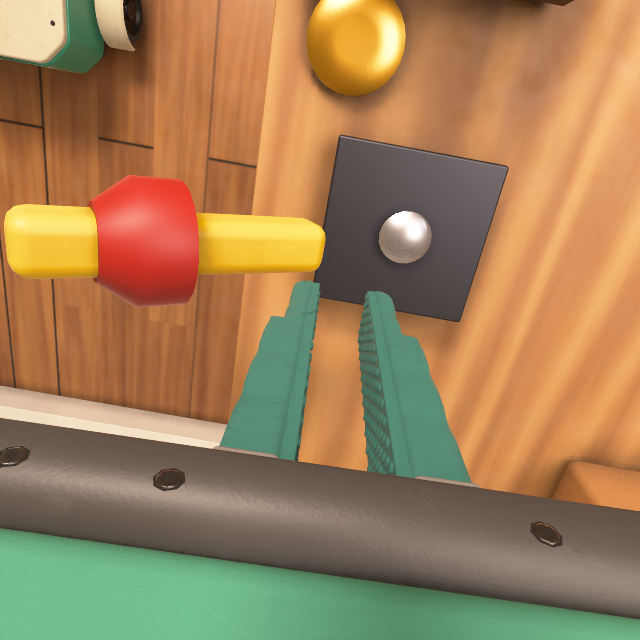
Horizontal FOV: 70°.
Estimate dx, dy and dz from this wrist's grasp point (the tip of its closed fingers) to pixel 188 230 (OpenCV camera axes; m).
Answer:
(-0.065, -0.034, -0.011)

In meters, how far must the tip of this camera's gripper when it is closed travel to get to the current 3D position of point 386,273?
0.15

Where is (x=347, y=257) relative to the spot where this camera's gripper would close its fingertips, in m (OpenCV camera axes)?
(0.012, -0.043, 0.139)

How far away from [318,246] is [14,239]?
0.14m

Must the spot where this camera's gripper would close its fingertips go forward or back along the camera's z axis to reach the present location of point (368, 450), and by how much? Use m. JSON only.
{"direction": "back", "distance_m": 0.077}

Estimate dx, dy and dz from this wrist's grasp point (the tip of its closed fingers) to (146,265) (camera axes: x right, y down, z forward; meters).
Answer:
(-0.081, -0.019, -0.017)

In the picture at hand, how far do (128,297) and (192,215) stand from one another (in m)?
0.05

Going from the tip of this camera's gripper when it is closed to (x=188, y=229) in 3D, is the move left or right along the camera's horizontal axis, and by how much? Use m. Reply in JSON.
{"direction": "left", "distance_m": 0.065}

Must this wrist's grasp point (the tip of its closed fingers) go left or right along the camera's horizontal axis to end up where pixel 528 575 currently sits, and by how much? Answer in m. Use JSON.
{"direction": "right", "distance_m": 0.020}

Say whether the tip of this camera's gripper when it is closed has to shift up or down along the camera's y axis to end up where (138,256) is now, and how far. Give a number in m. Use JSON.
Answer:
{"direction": "up", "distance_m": 0.022}

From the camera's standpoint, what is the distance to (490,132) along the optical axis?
34.4 cm

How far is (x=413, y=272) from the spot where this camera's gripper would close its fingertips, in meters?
0.16

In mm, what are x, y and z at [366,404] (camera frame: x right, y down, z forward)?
(15, 27, 148)

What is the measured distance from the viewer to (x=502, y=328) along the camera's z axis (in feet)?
1.32

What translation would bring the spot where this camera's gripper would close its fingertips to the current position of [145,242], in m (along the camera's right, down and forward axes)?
(-0.080, -0.028, -0.020)

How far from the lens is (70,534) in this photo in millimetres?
61

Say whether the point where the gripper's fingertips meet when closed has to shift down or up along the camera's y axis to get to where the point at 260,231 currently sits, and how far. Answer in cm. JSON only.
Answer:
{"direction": "up", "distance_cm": 4.1}

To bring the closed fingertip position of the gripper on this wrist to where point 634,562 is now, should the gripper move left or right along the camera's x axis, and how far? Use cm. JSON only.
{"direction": "right", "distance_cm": 3.8}

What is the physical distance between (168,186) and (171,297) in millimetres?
49

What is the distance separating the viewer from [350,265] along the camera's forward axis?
0.35 meters
